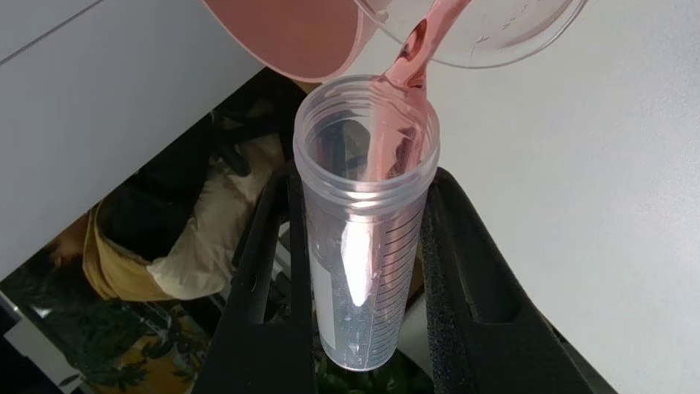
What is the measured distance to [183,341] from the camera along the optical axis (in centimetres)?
298.1

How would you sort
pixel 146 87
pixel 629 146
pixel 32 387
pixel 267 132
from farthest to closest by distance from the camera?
pixel 32 387
pixel 267 132
pixel 146 87
pixel 629 146

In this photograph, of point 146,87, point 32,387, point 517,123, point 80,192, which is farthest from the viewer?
point 32,387

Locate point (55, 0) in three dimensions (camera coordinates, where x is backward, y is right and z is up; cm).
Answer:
(-34.3, -22.1, 14.8)

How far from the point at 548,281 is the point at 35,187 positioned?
1.806 feet

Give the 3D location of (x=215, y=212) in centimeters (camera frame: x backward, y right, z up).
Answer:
(-114.1, -32.7, -3.7)

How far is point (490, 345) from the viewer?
0.248 ft

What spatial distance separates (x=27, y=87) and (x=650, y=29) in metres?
0.444

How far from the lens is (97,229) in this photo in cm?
111.5

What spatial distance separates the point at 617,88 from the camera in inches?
9.13

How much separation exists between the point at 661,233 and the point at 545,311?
0.165 meters

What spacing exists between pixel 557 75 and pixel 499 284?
0.196 metres

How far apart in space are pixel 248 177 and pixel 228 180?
5.0 cm

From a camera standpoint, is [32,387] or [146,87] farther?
[32,387]

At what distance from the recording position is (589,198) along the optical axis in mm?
292

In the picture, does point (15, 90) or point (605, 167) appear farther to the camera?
point (15, 90)

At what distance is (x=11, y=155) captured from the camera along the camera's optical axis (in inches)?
17.68

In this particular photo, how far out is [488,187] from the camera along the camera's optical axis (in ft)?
1.173

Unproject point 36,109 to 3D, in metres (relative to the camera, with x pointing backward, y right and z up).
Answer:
(-0.425, -0.292, 0.082)

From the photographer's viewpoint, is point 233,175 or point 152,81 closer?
point 152,81

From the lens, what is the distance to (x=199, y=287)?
1183 millimetres

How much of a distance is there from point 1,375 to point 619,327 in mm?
3365

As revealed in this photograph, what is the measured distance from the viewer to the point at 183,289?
3.828ft
